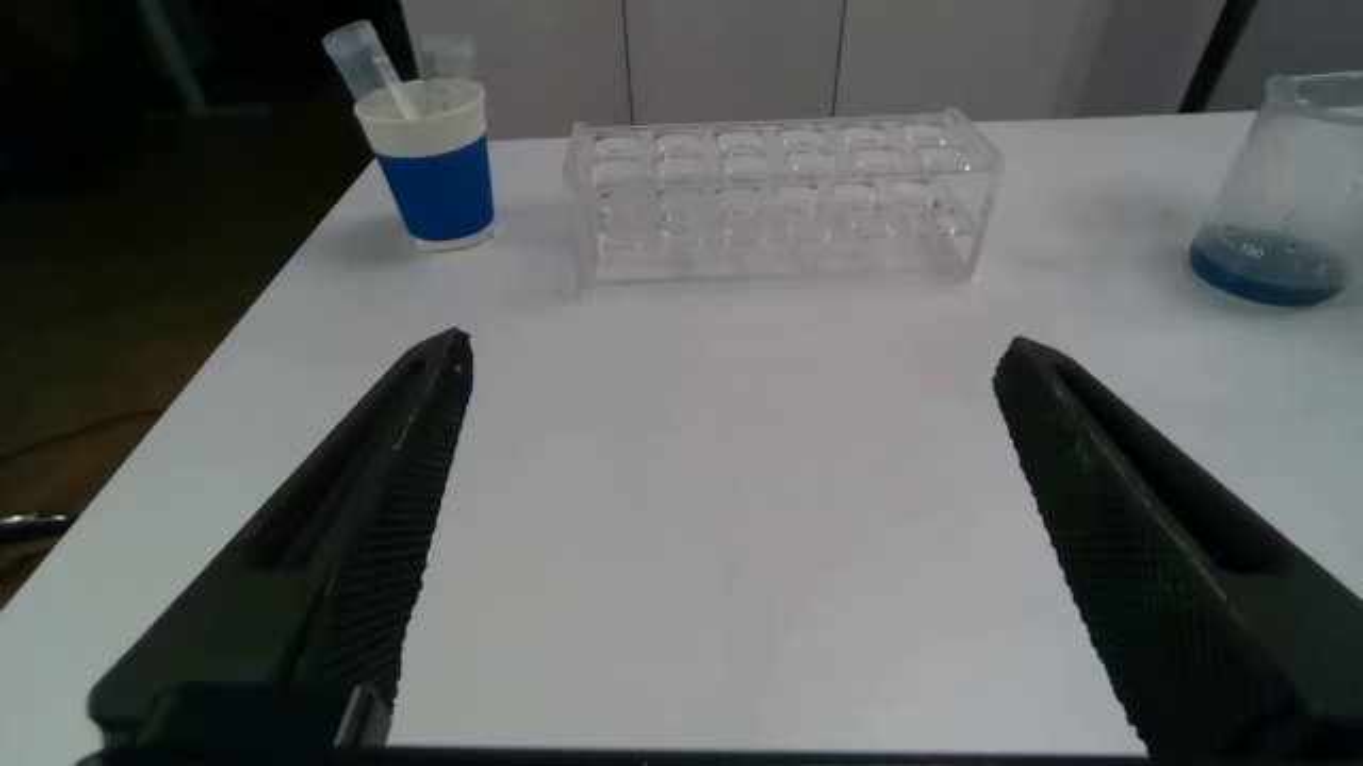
Question: The blue-banded white cup at (429, 147) — how long is it? Answer in m.
Answer: 0.104 m.

Question: I'm curious how wide the blue-banded white cup at (429, 147) is. Answer in m.
Answer: 0.064 m.

